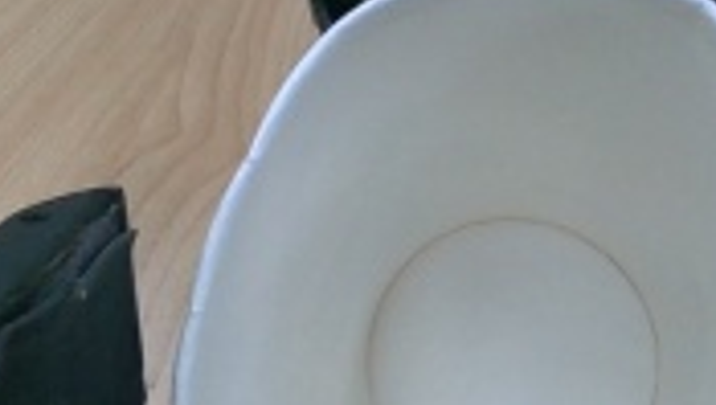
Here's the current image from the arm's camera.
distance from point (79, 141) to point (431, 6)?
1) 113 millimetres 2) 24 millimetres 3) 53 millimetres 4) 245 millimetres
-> 4
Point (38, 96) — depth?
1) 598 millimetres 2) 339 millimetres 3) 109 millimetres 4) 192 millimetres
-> 2
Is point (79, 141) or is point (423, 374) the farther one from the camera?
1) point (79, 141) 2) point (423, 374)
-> 1
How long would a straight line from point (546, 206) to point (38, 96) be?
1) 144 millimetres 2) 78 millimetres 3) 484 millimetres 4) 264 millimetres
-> 4
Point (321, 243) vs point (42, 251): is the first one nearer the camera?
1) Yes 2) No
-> 2
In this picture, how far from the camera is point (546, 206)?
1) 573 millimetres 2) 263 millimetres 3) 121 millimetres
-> 3
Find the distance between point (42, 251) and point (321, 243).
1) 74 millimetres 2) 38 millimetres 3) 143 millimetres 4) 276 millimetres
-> 2
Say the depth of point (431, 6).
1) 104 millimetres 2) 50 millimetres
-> 1
